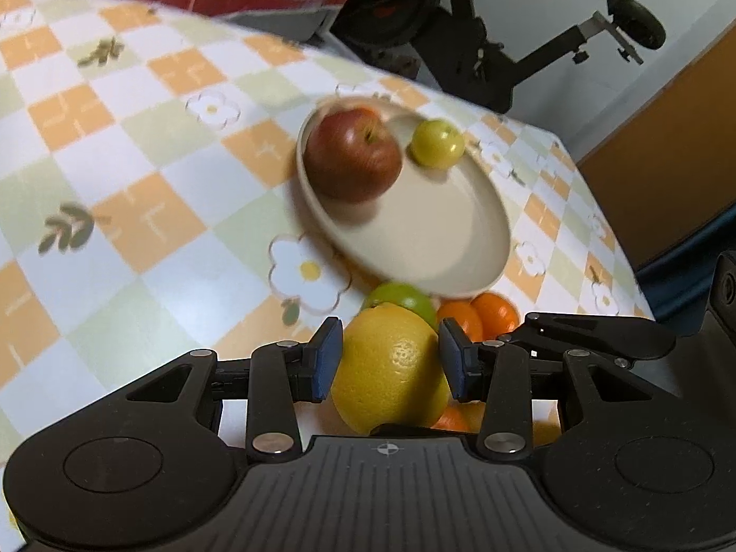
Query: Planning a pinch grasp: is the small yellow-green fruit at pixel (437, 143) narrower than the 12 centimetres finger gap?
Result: Yes.
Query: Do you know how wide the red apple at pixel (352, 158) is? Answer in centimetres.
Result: About 6.4 centimetres.
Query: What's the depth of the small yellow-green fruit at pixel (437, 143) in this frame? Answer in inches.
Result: About 13.3 inches.
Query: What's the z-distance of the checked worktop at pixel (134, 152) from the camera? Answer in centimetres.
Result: About 21.6 centimetres.
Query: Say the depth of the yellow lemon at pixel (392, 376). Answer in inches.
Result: About 5.6 inches.
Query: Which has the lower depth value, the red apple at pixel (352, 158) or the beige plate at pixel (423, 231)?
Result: The red apple.
